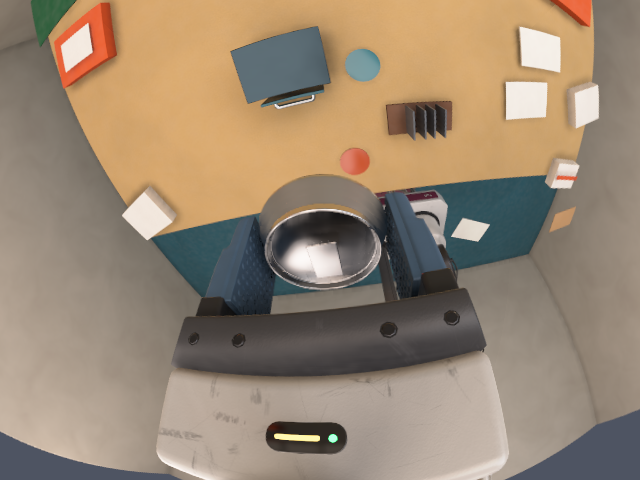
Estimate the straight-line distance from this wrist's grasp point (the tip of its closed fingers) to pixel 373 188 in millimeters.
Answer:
757

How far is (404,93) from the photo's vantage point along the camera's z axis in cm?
59.9

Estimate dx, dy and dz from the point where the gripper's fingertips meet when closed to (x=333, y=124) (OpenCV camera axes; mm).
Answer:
(38, -348, 550)

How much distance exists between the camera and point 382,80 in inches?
22.72

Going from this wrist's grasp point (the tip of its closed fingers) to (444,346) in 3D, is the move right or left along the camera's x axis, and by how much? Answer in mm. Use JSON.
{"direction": "right", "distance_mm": 29}

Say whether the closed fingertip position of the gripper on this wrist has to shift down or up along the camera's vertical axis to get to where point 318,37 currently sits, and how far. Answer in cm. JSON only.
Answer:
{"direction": "up", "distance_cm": 42.3}

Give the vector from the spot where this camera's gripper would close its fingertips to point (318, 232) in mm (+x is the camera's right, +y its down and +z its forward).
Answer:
(-3, 1, -26)

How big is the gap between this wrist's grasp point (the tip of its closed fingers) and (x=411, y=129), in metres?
0.636

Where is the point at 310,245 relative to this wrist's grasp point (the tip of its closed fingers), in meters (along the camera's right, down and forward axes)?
(-0.007, 0.007, -0.021)

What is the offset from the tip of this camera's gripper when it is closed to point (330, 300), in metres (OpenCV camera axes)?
(0.107, 0.634, 2.338)

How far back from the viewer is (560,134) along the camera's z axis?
58.6 centimetres

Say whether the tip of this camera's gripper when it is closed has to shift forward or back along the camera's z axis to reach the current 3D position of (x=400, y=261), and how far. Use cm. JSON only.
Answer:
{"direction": "back", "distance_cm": 3.8}

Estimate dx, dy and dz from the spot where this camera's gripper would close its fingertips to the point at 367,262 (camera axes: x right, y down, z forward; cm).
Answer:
(2.1, 1.6, -1.2)

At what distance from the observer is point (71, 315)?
1.016 metres

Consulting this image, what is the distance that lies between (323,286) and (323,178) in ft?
0.196

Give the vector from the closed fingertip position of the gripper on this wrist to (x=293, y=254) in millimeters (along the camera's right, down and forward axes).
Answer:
(-15, 11, -16)

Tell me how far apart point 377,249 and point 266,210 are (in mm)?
55

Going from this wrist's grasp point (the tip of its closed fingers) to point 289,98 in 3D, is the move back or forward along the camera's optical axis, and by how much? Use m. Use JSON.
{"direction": "forward", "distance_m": 0.381}

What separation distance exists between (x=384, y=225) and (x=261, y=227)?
0.059 metres

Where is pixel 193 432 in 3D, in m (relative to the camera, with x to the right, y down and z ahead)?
(-0.034, 0.052, 0.044)
